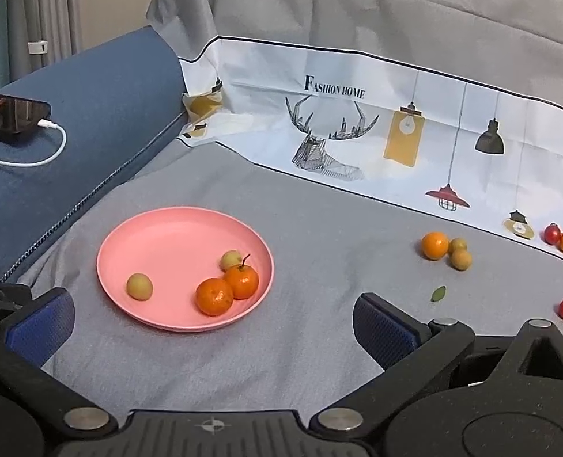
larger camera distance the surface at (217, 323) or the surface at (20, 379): the surface at (217, 323)
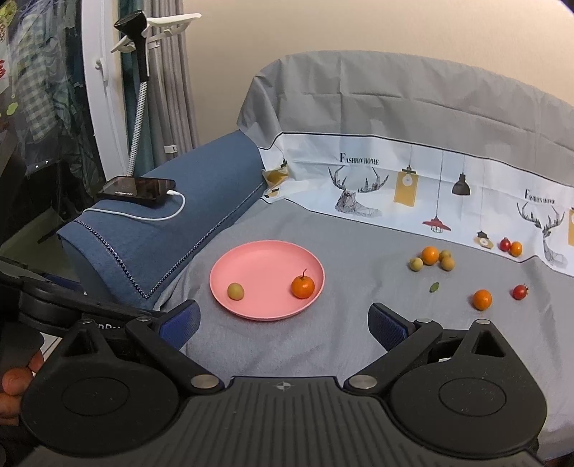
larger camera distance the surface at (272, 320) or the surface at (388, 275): the surface at (388, 275)
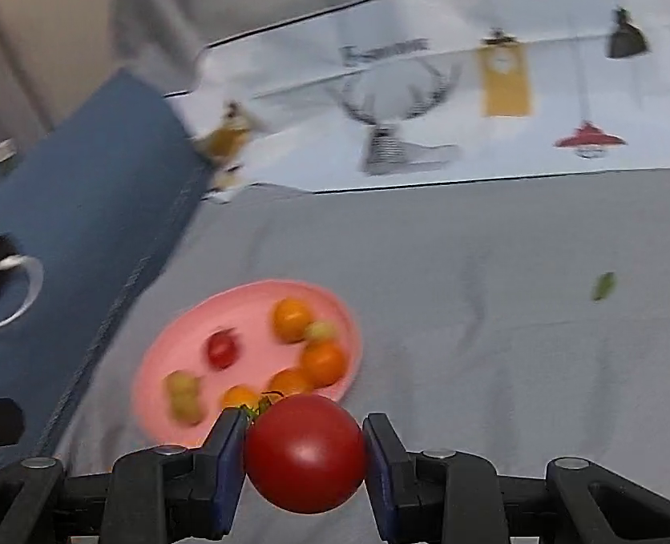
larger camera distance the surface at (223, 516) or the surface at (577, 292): the surface at (577, 292)
